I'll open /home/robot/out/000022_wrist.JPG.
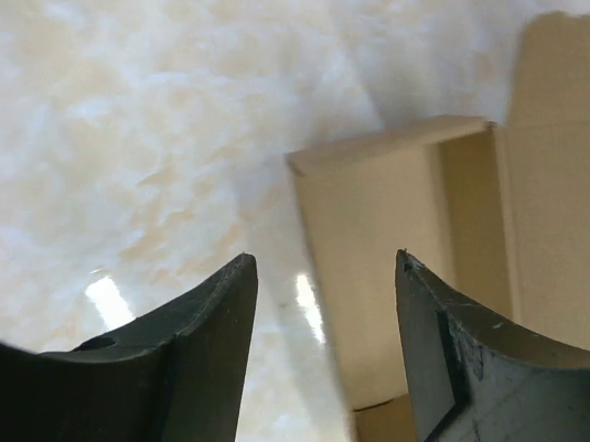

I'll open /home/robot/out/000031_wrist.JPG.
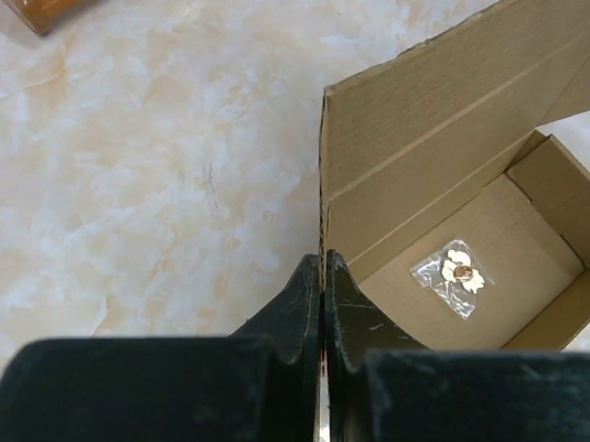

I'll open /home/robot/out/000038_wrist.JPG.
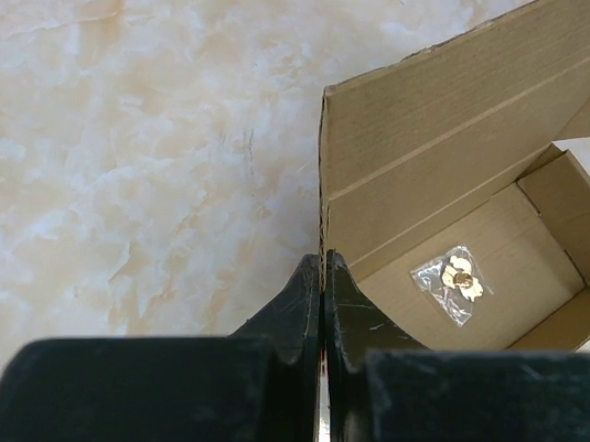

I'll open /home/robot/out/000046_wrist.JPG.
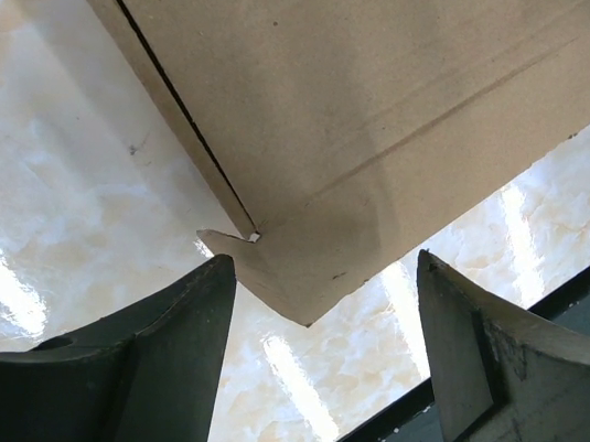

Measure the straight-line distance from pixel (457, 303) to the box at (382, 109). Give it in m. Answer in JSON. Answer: {"estimate_m": 0.065}
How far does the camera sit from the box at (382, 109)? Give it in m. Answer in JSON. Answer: {"estimate_m": 0.133}
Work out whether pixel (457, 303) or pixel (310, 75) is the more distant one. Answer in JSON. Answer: {"estimate": "pixel (310, 75)"}
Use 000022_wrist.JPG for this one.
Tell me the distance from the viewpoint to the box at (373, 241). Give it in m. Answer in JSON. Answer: {"estimate_m": 0.276}
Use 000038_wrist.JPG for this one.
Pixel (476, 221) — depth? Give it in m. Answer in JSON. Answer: {"estimate_m": 0.286}
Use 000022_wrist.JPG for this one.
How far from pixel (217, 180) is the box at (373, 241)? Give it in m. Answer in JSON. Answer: {"estimate_m": 0.106}
